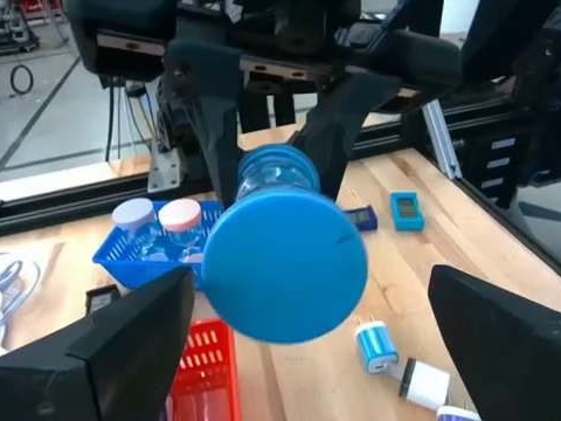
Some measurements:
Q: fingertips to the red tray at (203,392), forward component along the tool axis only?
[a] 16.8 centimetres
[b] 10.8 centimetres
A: [a] 16.8 centimetres
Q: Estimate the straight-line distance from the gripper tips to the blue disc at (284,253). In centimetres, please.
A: 1.7 centimetres
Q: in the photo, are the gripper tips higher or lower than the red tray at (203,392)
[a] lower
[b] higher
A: [b] higher
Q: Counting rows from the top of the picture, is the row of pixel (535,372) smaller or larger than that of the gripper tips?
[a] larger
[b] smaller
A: [a] larger
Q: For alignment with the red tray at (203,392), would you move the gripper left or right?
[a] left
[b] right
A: [a] left
